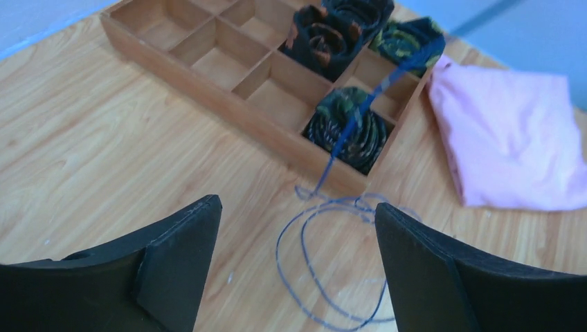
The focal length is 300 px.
Query: Does the TCP fall short of the wooden tray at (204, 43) after 7 inches along its heading? True or false?
Result: true
Query: Is the pink cloth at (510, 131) less than 30 inches away from the gripper tips or not? True or false?
Result: true
Query: lateral offset of the wooden tray from the gripper fingers, in inches?
Result: left by 4.8 inches
